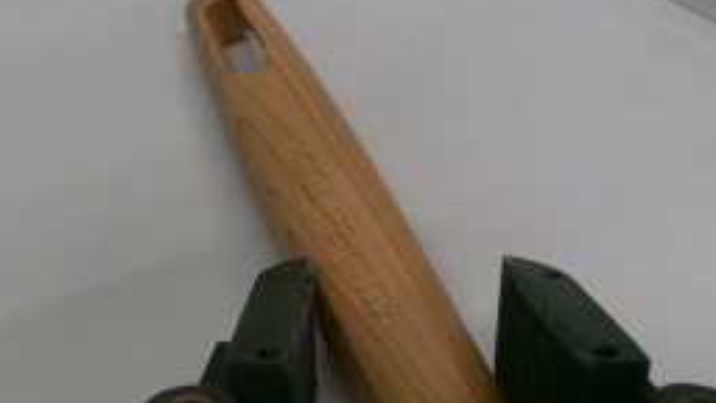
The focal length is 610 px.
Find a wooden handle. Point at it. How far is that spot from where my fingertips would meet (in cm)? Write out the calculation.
Where the fingertips would meet: pixel (396, 314), depth ≈ 11.4 cm
Wooden handle: pixel (395, 331), depth ≈ 9.1 cm
Ahead = object depth − fingertip depth = 9.1 − 11.4 = -2.3 cm
Right of the fingertips ≈ -0.2 cm
Down from the fingertips ≈ 0.1 cm
Distance = √(ahead² + right² + down²) = √((-2.3)² + (-0.2)² + 0.1²) = 2.3 cm
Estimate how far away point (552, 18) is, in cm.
15.1
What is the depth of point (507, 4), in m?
0.15
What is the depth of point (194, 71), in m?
0.14
